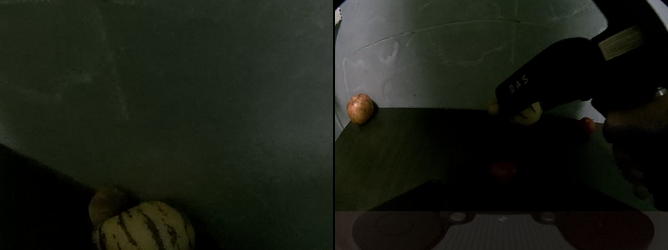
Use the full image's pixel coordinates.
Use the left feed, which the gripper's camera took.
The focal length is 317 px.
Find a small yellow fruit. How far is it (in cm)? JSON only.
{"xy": [105, 205], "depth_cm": 18.6}
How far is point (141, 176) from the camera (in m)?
0.171
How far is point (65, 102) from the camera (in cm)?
16.0
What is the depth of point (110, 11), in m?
0.099
